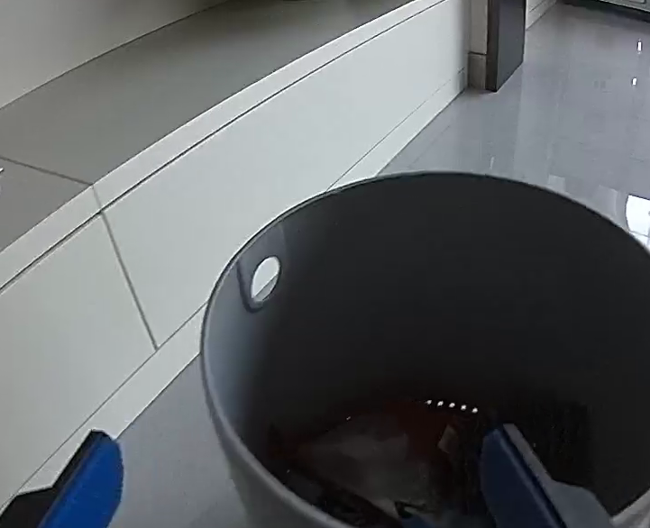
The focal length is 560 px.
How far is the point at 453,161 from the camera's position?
88.9 cm

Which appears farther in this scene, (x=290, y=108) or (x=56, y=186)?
(x=290, y=108)

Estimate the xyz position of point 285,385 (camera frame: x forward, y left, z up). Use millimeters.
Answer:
(344, 25, -76)

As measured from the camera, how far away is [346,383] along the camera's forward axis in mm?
398

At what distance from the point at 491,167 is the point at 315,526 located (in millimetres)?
803

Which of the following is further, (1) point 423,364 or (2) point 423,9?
(2) point 423,9

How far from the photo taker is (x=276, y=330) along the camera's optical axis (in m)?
0.317

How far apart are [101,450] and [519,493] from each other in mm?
81

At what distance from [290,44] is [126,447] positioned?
51.2cm

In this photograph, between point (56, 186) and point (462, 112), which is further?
point (462, 112)

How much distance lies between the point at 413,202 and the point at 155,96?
366 mm

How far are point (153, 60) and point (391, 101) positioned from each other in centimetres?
37.3

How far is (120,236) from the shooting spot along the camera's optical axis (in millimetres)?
459

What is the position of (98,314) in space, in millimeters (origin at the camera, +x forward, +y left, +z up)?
(460, 200, -43)

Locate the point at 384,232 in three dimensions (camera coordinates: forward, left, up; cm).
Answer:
(32.7, -3.5, 1.9)

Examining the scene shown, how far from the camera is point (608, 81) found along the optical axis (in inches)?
46.23

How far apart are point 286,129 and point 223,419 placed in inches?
19.27

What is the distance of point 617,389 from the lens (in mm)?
282

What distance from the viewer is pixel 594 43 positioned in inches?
55.85

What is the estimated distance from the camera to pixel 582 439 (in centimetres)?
31.6

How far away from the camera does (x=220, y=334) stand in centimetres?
25.2

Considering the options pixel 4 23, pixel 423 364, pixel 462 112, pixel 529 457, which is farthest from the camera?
pixel 462 112

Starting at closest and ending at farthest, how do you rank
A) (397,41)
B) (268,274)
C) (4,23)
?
(268,274)
(4,23)
(397,41)
